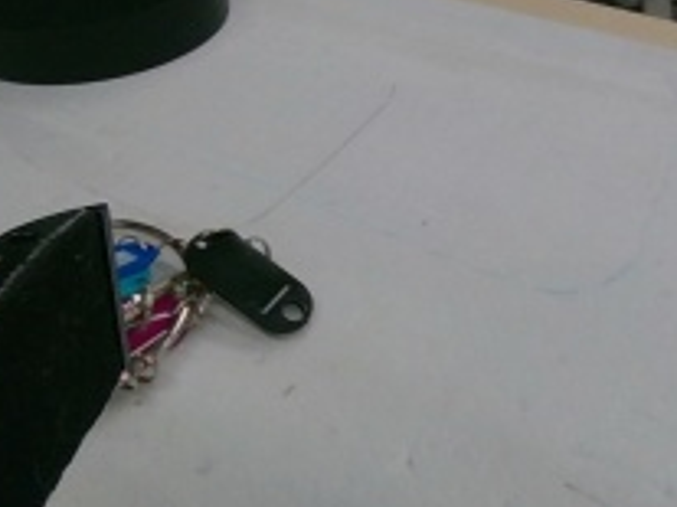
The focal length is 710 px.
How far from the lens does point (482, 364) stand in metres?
0.223

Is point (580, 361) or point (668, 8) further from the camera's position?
point (668, 8)

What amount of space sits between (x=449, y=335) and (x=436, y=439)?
3.9 centimetres

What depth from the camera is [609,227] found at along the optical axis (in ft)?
0.873

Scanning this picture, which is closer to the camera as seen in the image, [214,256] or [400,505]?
[400,505]

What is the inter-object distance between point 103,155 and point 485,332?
7.18 inches

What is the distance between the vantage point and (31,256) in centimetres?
7.6

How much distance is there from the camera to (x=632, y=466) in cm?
19.6

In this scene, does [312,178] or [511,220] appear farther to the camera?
[312,178]

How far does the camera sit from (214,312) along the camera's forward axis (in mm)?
242

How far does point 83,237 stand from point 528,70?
1.018 feet

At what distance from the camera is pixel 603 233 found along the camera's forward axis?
26.4 cm

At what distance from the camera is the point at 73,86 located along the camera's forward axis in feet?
1.165

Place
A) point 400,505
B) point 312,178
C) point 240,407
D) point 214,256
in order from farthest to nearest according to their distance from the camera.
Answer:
point 312,178
point 214,256
point 240,407
point 400,505

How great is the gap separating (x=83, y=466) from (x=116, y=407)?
0.064 ft

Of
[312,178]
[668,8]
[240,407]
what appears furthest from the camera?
[668,8]

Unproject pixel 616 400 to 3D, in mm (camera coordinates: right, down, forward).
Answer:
(84, 44, 212)

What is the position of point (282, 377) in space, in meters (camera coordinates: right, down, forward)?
(-0.017, 0.038, 0.223)

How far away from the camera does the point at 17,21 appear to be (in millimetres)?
406

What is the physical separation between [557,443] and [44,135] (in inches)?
9.96

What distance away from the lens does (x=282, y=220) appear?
275 mm

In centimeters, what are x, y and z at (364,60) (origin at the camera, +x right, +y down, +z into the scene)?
(1.4, -10.1, 36.5)

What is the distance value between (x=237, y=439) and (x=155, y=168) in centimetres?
13.9
